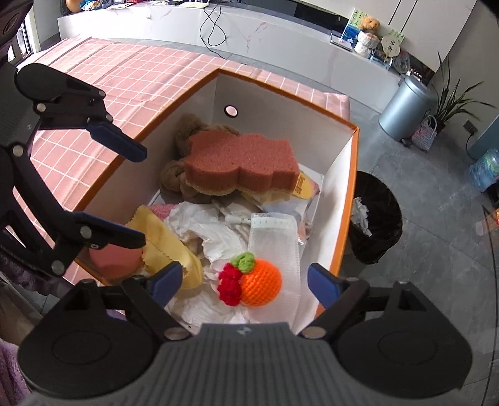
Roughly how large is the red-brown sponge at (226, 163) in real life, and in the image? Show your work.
Physical size ≈ 11.7 cm
Endpoints: (184, 163), (297, 163)
Apparent size = 297 - 184 = 113 px
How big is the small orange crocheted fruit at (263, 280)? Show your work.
Physical size ≈ 4.3 cm
Endpoints: (245, 304), (275, 266)
Apparent size = √((275 - 245)² + (304 - 266)²) = 48 px
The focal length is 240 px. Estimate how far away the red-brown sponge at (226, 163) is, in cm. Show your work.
Depth = focal length · physical size / apparent size = 240 · 11.7 / 113 = 24.8 cm
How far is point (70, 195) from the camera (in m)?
0.273
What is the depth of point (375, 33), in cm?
100.5
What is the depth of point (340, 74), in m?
1.233
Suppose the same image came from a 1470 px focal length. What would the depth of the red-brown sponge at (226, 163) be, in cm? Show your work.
Depth = focal length · physical size / apparent size = 1470 · 11.7 / 113 = 152.2 cm
